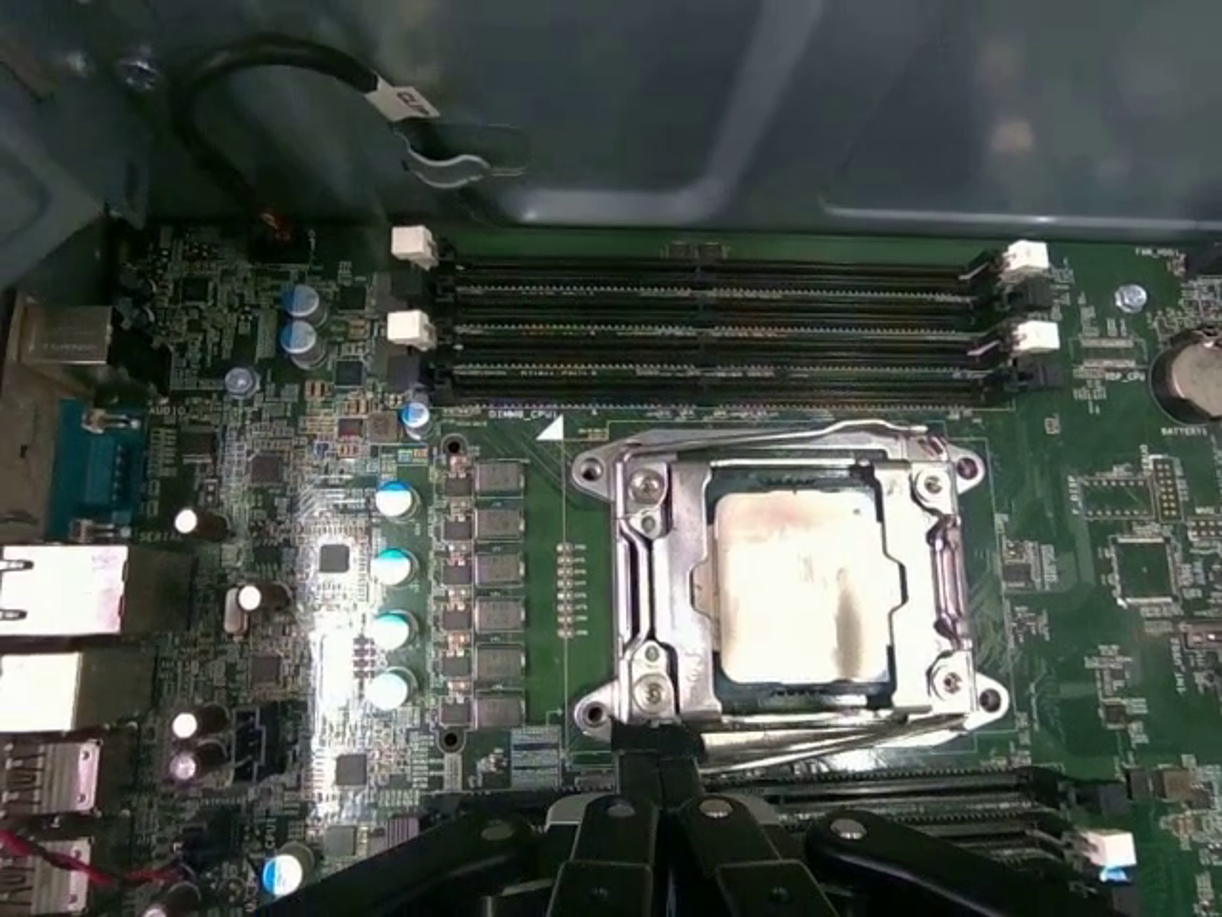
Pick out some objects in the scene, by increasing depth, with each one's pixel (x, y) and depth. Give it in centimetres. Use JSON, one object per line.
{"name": "black cable", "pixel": [205, 71], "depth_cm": 13.1}
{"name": "blue silver capacitor", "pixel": [293, 866], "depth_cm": 15.4}
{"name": "blue silver capacitor", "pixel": [388, 631], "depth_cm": 16.5}
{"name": "blue silver capacitor", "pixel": [392, 566], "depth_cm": 16.7}
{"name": "blue silver capacitor", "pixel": [396, 499], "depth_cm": 16.9}
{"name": "black RAM slot", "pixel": [833, 786], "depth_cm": 17.3}
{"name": "blue silver capacitor", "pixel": [415, 417], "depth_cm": 17.4}
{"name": "green motherboard", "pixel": [426, 614], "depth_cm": 17.4}
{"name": "blue silver capacitor", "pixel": [300, 341], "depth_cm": 17.4}
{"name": "black RAM slot", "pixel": [1014, 803], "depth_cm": 17.5}
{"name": "blue silver capacitor", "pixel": [300, 302], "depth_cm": 17.6}
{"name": "black RAM slot", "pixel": [455, 388], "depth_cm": 17.8}
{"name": "black RAM slot", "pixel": [470, 316], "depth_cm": 18.3}
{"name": "black RAM slot", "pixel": [474, 274], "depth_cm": 18.4}
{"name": "black RAM slot", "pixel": [623, 298], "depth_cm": 18.8}
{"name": "black RAM slot", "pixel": [779, 354], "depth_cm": 19.0}

